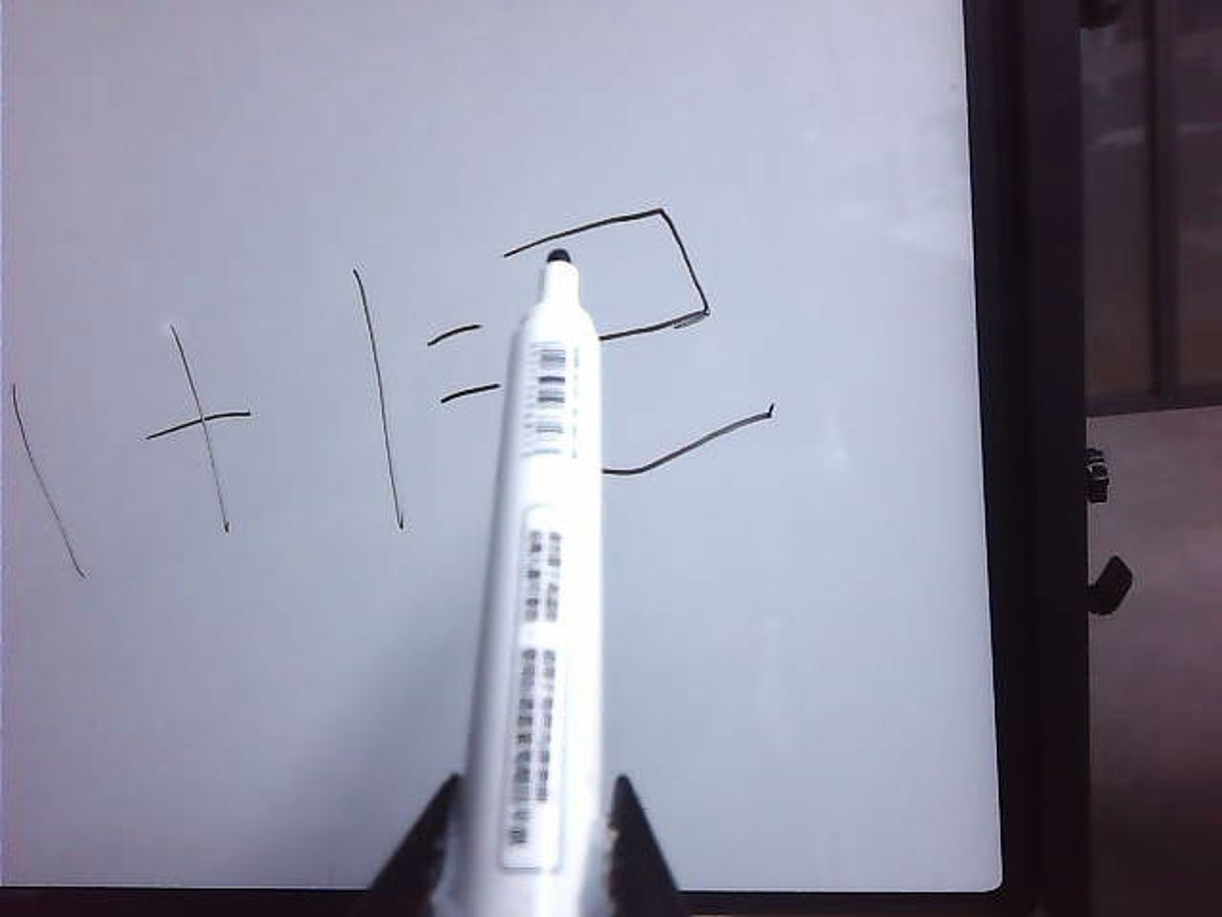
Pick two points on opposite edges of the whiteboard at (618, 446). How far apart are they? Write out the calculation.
Actual span ≈ 47.2 cm
Opposite edges: (35, 446), (978, 446)
Span in pixels = 978 - 35 = 943 px
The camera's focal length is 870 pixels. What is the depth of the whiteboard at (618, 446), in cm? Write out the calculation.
Distance from the camera = focal length * actual span / span in pixels = 870 * 47.2 / 943 = 43.5 cm
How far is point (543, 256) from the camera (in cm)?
38.4
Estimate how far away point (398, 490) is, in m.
0.43
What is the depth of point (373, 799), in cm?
50.1
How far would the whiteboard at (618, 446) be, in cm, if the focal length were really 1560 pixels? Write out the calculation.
Distance from the camera = focal length * actual span / span in pixels = 1560 * 47.2 / 943 = 78.1 cm
